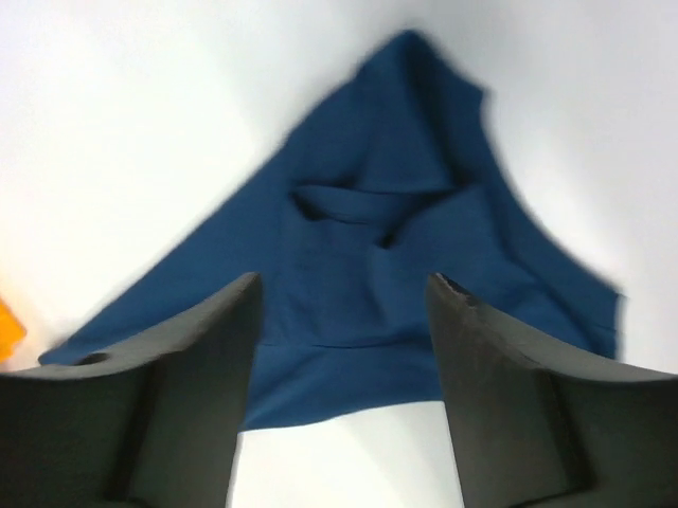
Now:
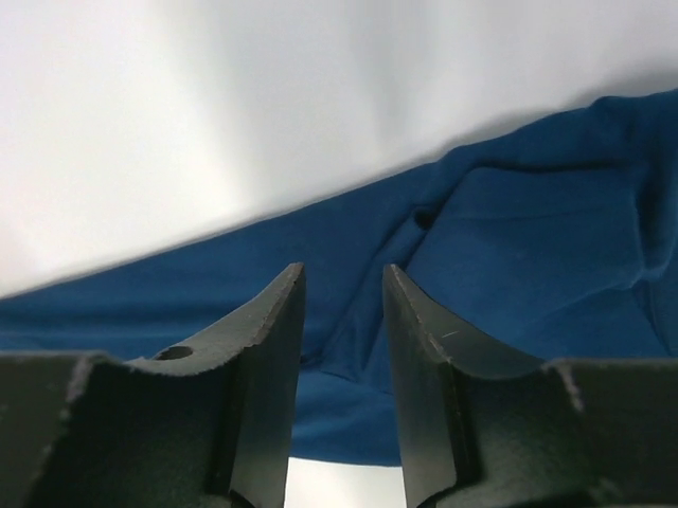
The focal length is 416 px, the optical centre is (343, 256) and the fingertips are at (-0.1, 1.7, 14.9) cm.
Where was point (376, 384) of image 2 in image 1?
[313, 339]
